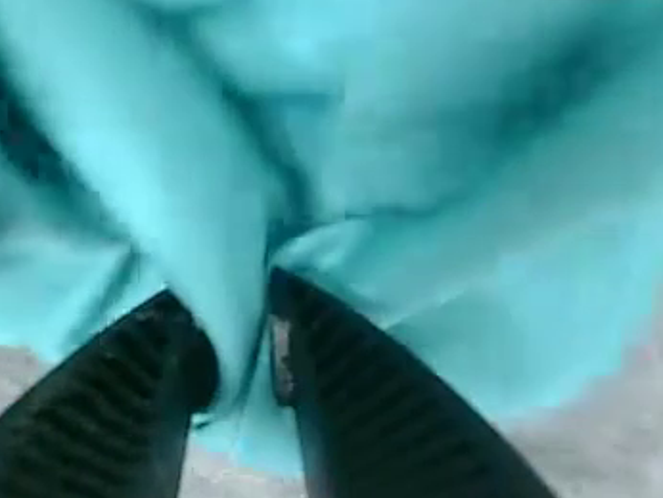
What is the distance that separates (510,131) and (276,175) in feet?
0.12

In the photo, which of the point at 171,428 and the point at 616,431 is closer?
the point at 171,428

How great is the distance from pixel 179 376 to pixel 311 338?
0.061ft

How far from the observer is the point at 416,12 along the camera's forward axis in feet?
0.39

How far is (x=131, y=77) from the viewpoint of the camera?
0.12 metres

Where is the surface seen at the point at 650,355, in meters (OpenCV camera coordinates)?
(0.059, 0.020, 0.166)

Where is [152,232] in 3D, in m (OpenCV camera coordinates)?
(-0.026, -0.002, 0.124)

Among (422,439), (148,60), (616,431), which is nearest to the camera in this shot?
(422,439)

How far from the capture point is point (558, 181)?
0.416 feet

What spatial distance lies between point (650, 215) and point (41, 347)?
10.6 centimetres

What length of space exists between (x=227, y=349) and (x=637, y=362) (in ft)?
0.27

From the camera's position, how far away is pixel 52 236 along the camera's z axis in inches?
5.53

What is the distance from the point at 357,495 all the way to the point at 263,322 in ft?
0.15

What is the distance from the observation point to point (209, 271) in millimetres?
126

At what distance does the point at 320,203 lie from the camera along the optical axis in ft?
0.45

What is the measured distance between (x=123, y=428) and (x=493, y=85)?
6.9cm

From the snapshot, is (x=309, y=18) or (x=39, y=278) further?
(x=39, y=278)

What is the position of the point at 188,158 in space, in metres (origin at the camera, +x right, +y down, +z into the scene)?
(-0.021, -0.013, 0.124)

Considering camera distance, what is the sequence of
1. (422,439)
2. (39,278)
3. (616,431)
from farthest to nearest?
(616,431) > (39,278) > (422,439)

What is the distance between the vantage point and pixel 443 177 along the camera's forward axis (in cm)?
13.4

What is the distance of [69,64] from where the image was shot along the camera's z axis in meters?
0.12

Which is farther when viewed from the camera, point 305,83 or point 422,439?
point 305,83

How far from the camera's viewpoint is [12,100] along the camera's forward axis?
0.13 metres
